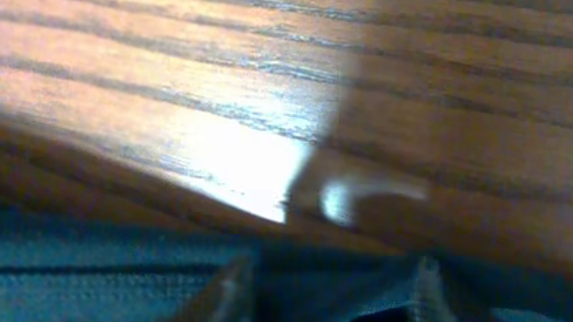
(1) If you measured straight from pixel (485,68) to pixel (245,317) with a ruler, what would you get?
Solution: ~6.7 cm
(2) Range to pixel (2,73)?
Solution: ~12.6 cm
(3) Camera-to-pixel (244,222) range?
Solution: ~11.5 cm
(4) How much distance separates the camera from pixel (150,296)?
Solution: ~10.3 cm
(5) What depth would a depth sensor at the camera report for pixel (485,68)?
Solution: ~8.6 cm
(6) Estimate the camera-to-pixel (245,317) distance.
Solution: ~8.5 cm
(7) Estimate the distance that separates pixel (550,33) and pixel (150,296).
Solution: ~9.9 cm
